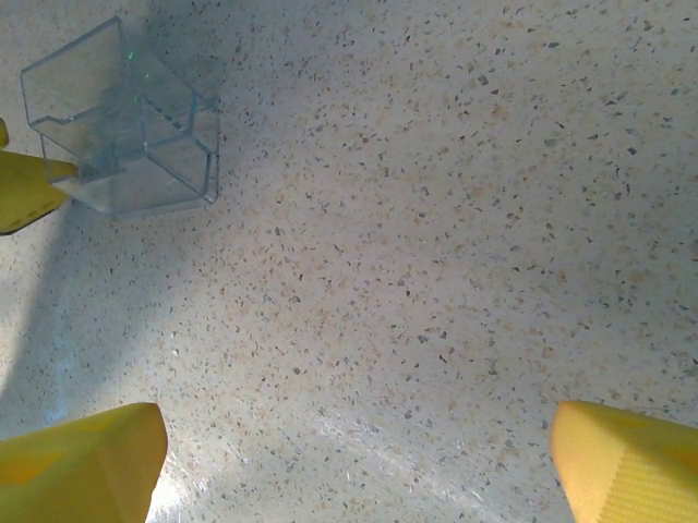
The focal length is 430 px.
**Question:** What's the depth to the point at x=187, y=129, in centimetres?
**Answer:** 25.0 cm

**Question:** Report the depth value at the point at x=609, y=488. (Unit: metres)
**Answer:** 0.074 m

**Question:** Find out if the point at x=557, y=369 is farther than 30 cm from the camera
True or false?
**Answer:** false

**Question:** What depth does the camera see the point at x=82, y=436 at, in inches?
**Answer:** 2.9 in

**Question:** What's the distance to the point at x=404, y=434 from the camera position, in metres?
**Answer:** 0.188 m

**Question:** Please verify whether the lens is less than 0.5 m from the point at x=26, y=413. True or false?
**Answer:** true

